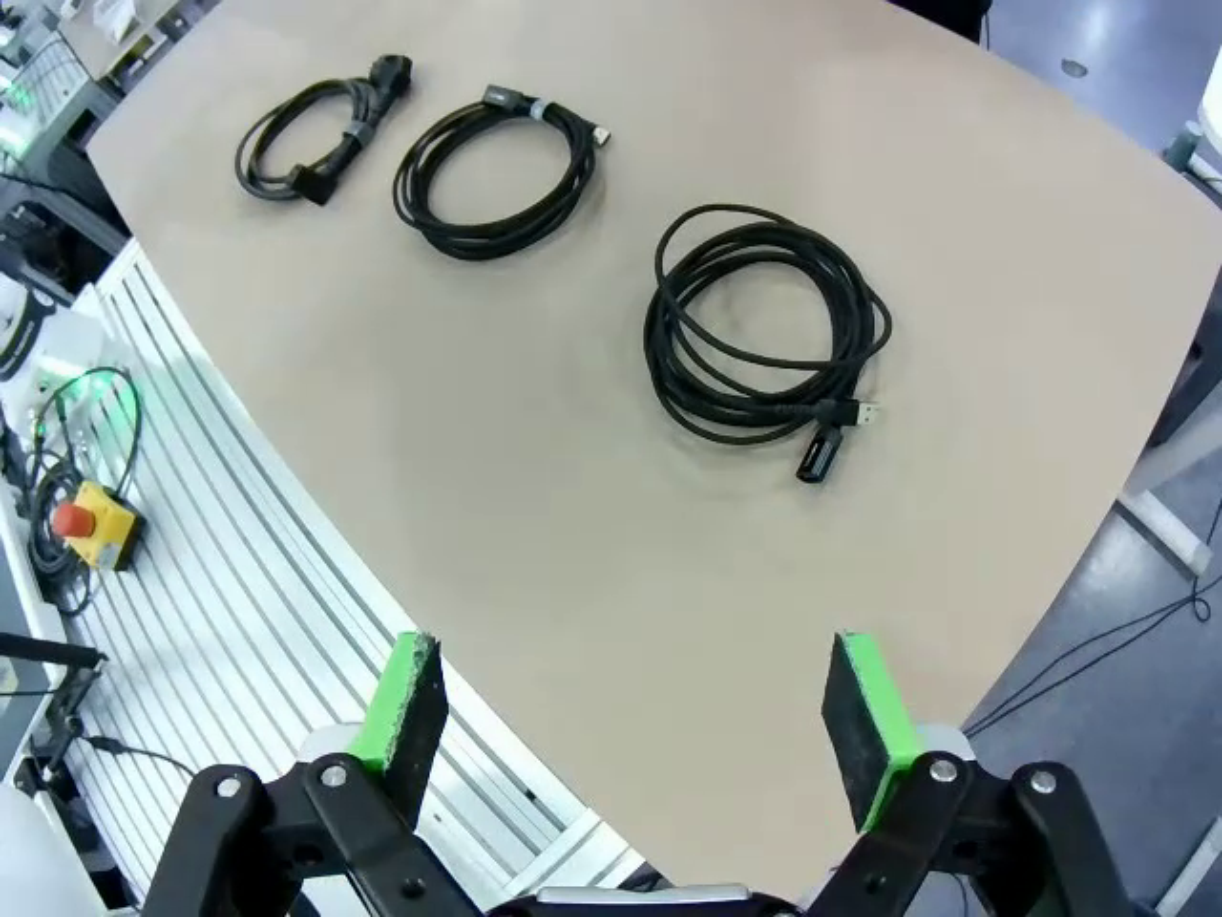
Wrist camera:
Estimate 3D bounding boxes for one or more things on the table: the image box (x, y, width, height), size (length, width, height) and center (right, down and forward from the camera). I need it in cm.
1. coiled black cable: [643, 204, 249, 277], [15.4, 14.6, 3.5], [8.4, -8.0, 38.5] cm
2. coiled black cable: [393, 86, 216, 176], [16.9, 13.8, 2.8], [-9.2, -21.1, 47.2] cm

